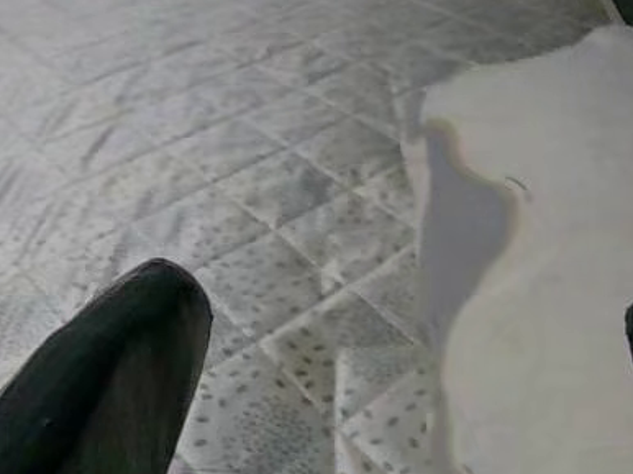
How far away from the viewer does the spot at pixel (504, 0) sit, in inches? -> ~38.0 in.
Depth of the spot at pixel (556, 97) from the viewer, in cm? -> ~47.2 cm.
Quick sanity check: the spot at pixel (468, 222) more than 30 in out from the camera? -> No.
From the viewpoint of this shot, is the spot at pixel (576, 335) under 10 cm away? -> No.
